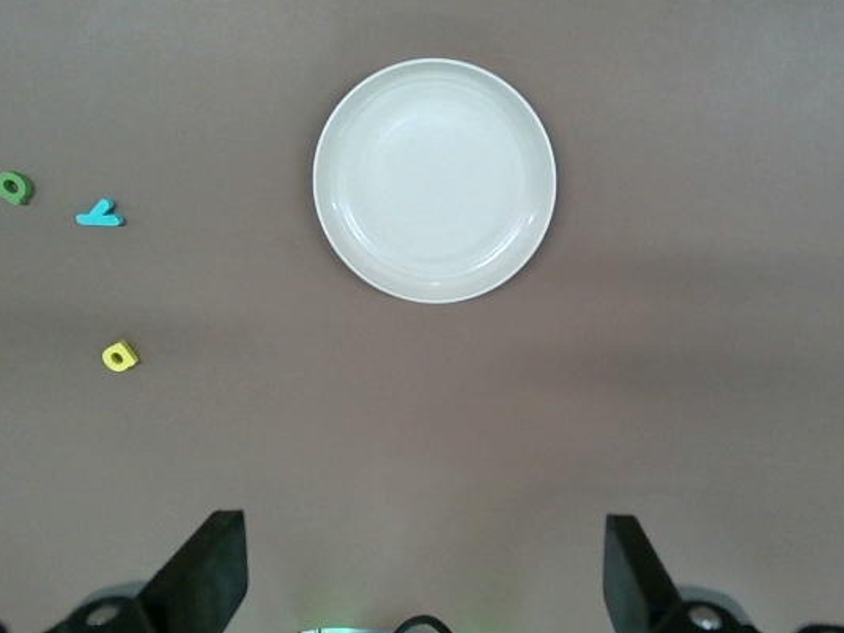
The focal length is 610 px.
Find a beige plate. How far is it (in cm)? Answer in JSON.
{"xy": [433, 180], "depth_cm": 51.5}
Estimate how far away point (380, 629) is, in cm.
67.3
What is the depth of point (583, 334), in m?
0.570
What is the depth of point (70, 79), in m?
0.484
